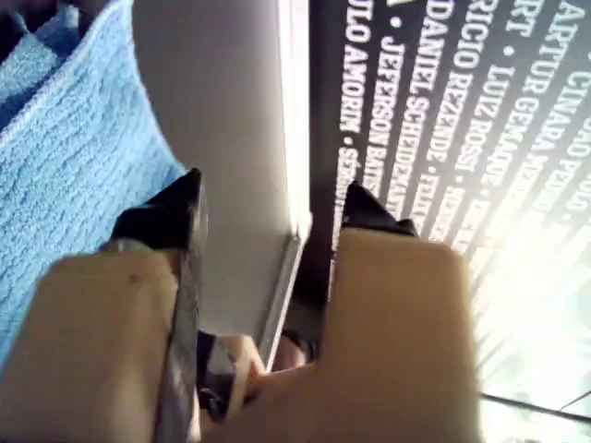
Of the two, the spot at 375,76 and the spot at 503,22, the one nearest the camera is the spot at 503,22.
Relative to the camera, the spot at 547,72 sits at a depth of 0.573 meters.
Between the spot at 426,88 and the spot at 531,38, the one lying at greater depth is the spot at 426,88.
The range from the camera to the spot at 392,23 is 0.571 meters.
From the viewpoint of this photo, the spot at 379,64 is 0.622 meters away.
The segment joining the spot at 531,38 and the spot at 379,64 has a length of 0.174 meters.
